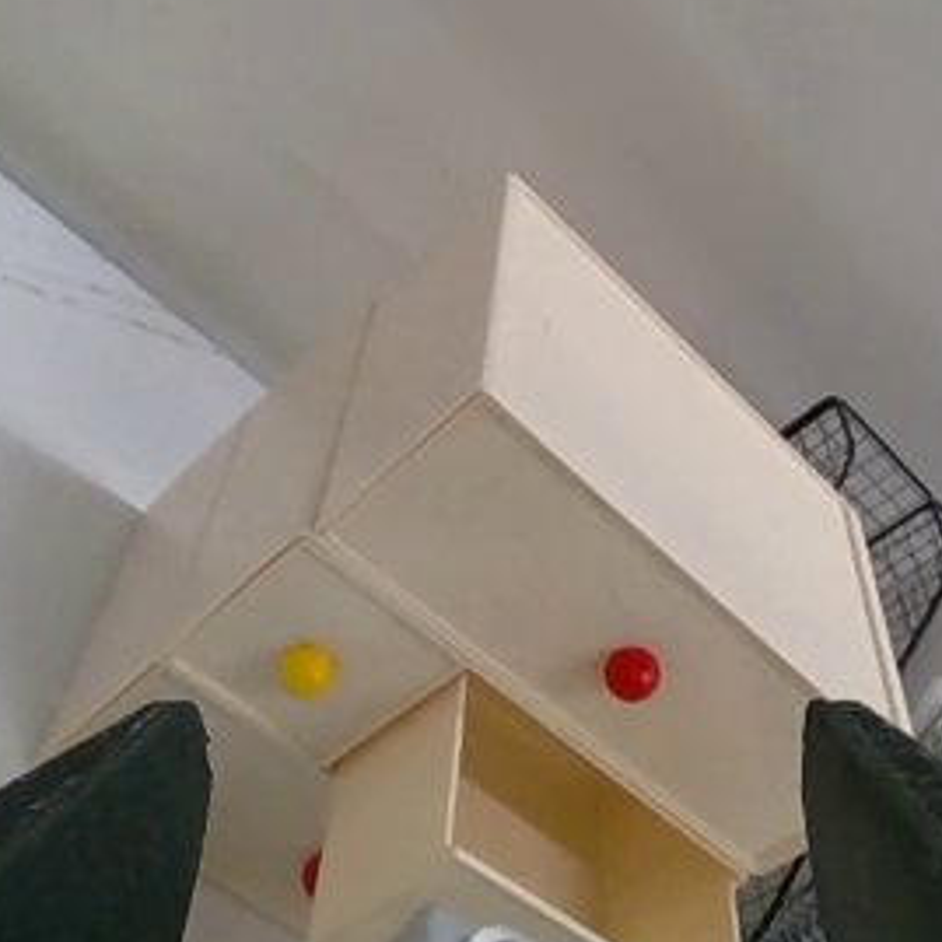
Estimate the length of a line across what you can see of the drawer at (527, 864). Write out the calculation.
Physical size ≈ 16.0 cm
Endpoints: (338, 798), (738, 939)
Apparent size = √((738 - 338)² + (939 - 798)²) = 424 px
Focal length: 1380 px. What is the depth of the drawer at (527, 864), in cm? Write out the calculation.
Distance from the camera = focal length × physical size / apparent size = 1380 × 16.0 / 424 = 52.1 cm
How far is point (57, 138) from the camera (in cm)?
72.5
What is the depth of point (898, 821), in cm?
10.6
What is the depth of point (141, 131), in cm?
72.2
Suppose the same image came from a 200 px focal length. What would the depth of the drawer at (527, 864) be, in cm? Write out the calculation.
Distance from the camera = focal length × physical size / apparent size = 200 × 16.0 / 424 = 7.5 cm
